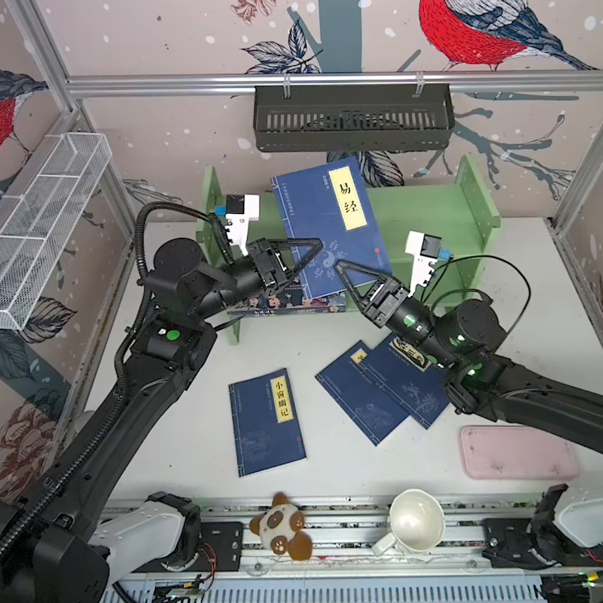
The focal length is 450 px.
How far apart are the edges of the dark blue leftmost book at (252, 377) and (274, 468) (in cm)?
17.9
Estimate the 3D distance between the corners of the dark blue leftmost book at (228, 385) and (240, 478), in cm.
17.8
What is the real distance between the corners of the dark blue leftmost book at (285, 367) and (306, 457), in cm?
18.0
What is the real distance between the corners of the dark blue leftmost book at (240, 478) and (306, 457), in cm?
12.6
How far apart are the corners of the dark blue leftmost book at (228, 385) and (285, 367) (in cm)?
12.2
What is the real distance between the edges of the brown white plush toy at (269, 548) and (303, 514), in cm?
7.1
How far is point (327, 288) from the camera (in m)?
0.63
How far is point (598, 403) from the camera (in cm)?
49.7
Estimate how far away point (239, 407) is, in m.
0.90
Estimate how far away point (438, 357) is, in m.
0.60
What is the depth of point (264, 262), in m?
0.58
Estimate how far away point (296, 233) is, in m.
0.64
